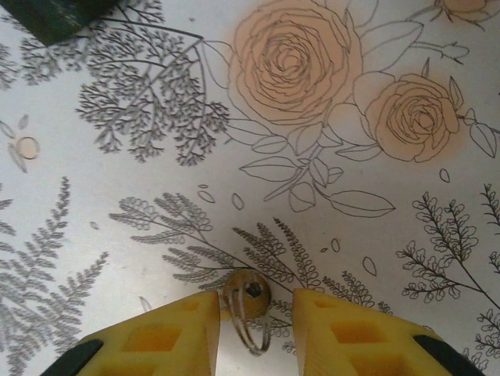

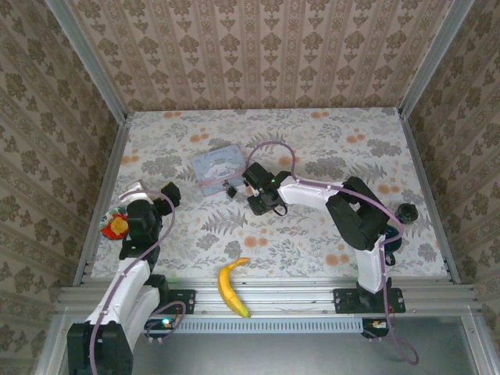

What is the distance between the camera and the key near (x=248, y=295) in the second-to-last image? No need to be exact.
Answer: 10 cm
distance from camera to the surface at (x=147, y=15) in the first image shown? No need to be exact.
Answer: 9 cm
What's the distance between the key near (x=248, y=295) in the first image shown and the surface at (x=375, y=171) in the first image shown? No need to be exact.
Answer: 6 cm
